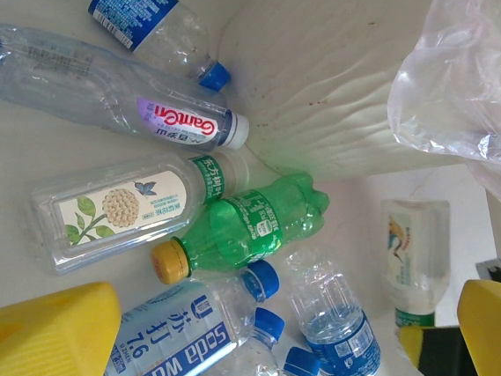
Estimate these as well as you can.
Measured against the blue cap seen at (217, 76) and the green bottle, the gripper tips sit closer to the green bottle.
